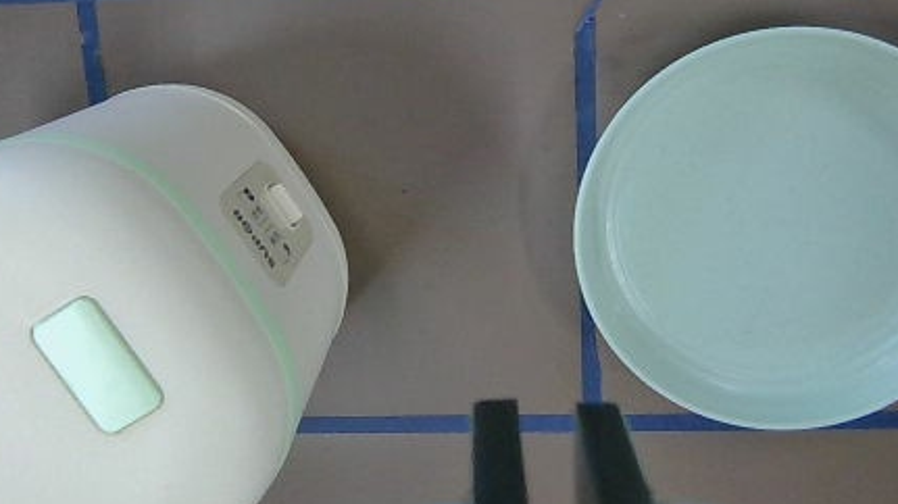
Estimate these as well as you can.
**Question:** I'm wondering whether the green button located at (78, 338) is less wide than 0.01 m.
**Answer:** No.

